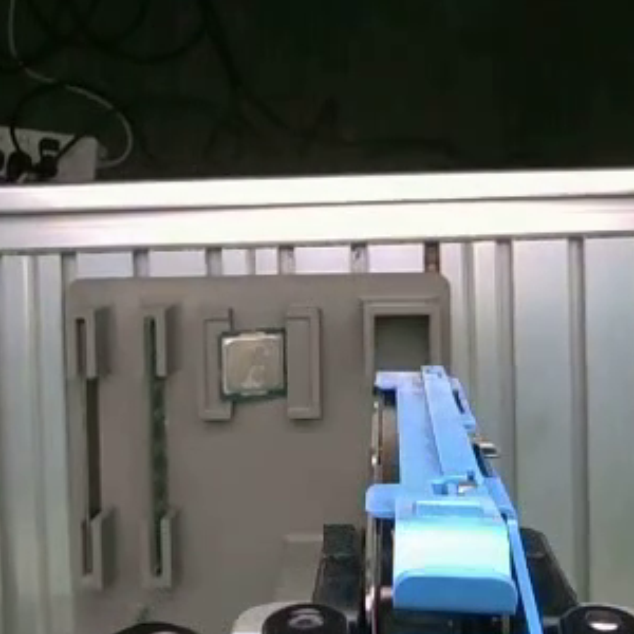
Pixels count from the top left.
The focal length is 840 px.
Please work out how wide the small square silver chip is. In centimeters, please.
3.3 cm
Which is at less depth: the flat rectangular disk or the flat grey fixture plate?
The flat rectangular disk
What's the camera's distance to the white power strip? In centimeters, please.
127.6 cm
